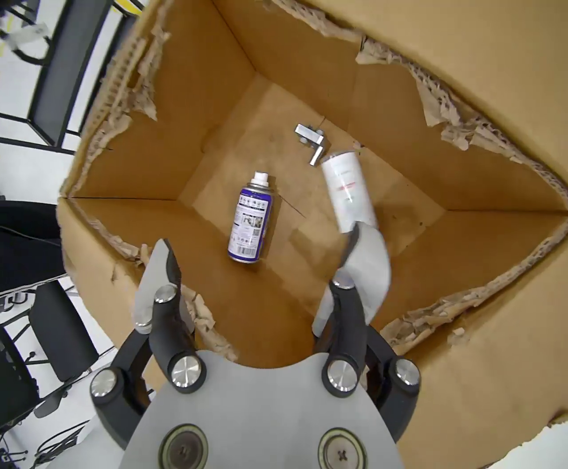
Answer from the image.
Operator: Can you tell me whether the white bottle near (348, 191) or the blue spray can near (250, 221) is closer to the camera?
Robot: the white bottle
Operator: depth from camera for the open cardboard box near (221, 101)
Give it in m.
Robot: Maybe 0.257 m.
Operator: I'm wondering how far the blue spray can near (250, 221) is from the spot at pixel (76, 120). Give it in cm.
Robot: About 153.2 cm.
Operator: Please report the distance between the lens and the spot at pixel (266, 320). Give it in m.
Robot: Its depth is about 0.230 m.
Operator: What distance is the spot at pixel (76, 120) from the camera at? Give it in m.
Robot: Around 1.142 m.
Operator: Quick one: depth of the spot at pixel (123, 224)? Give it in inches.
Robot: About 7.9 in from the camera.
